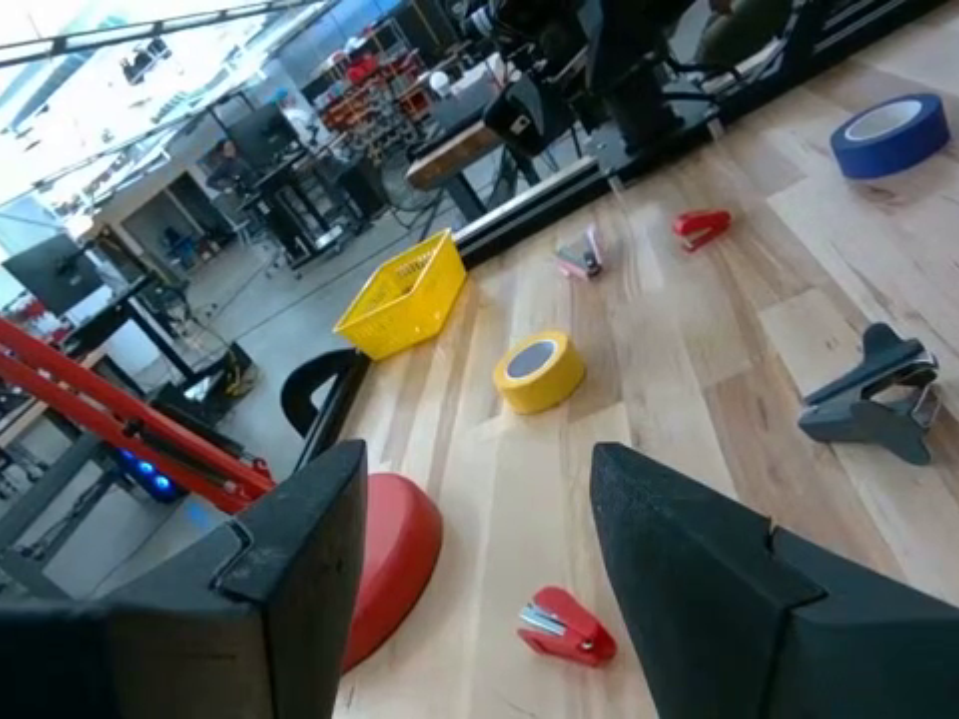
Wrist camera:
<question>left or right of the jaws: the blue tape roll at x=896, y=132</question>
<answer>right</answer>
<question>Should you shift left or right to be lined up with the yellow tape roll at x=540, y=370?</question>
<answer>right</answer>
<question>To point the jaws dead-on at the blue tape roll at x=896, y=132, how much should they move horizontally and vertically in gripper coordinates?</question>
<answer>27.8 centimeters to the right, then 5.7 centimeters up</answer>
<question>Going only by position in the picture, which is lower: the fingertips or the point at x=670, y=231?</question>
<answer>the fingertips</answer>
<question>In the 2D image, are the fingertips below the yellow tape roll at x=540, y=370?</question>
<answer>yes</answer>
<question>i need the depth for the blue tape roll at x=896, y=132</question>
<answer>40.3 centimeters</answer>
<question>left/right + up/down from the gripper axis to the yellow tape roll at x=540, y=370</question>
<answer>5.9 centimeters to the right, then 9.6 centimeters down</answer>
